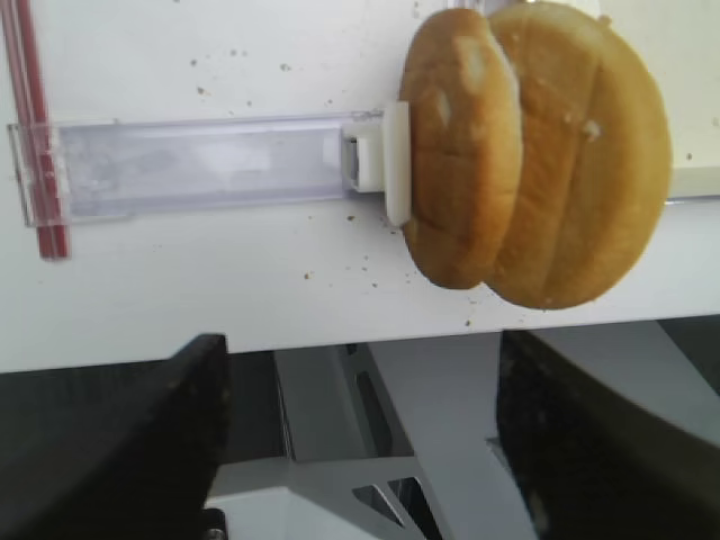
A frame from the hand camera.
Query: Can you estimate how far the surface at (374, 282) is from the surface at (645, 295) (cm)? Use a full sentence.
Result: The distance from the surface at (645, 295) to the surface at (374, 282) is 12.7 centimetres.
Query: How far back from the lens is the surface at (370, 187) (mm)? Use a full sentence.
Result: Looking through the camera, the surface at (370, 187) is about 183 millimetres away.
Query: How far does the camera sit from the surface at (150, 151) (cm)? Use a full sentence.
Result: The camera is separated from the surface at (150, 151) by 21.7 centimetres.
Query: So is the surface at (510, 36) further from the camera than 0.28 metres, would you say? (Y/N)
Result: N
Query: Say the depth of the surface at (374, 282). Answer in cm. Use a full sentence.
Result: The z-distance from the camera to the surface at (374, 282) is 24.0 centimetres.
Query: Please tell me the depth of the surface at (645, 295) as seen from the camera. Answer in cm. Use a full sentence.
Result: The depth of the surface at (645, 295) is 25.7 centimetres.
